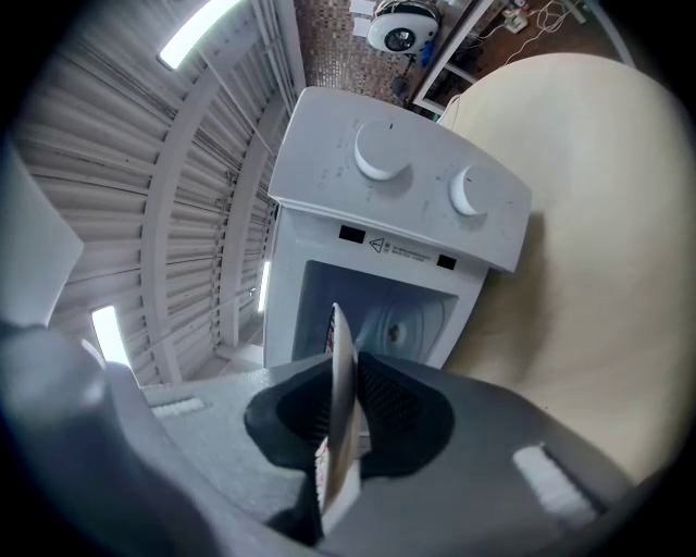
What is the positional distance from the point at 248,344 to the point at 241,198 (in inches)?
108.38

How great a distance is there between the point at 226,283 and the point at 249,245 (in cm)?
109.9

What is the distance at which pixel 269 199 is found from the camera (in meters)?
3.487

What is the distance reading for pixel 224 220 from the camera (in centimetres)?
218.4

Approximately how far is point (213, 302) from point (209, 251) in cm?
92.6

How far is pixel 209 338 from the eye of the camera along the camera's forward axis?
7.478 ft

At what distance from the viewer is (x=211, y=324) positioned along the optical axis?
232.0 cm

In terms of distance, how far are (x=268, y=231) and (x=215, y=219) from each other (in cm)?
201.6

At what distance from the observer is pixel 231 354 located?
98.14 inches

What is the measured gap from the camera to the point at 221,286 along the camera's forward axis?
2.453m

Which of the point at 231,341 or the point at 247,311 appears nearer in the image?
the point at 231,341

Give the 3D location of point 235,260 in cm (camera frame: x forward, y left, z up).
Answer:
(241.5, 196.4, 25.1)

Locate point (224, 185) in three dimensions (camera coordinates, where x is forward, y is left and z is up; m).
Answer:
(1.911, 1.912, 1.344)

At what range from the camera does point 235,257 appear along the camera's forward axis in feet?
7.892

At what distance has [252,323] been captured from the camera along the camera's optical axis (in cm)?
377.1

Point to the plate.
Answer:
[339, 364]

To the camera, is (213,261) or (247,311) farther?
(247,311)
